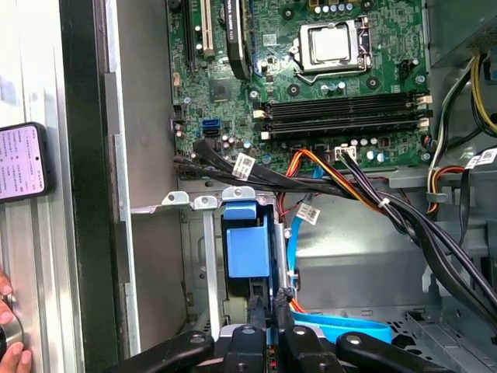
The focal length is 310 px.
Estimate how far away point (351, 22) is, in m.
0.290
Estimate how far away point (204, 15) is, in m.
0.294
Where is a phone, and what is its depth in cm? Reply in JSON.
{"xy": [25, 179], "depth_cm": 32.8}
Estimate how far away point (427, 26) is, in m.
0.292
